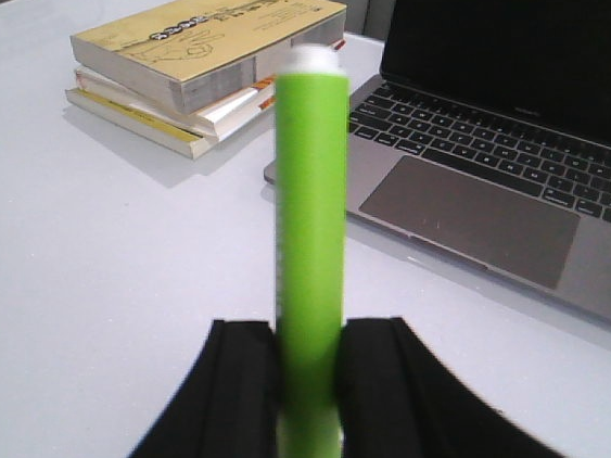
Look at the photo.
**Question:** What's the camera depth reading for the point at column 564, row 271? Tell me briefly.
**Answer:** Somewhere near 34.7 centimeters.

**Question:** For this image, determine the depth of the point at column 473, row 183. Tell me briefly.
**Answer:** Estimated at 41.1 centimeters.

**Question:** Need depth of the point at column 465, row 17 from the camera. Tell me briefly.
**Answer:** 47.9 centimeters, roughly.

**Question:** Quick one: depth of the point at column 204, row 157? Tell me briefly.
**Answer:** 43.8 centimeters or so.

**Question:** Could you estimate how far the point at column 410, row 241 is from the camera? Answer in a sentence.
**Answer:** It's 37.1 centimeters away.

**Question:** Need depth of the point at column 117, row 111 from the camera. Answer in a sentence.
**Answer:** It's 45.6 centimeters away.

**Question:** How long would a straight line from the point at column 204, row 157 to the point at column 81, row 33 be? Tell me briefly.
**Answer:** Roughly 15.8 centimeters in a straight line.

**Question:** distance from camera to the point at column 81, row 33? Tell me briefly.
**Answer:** Roughly 46.0 centimeters.

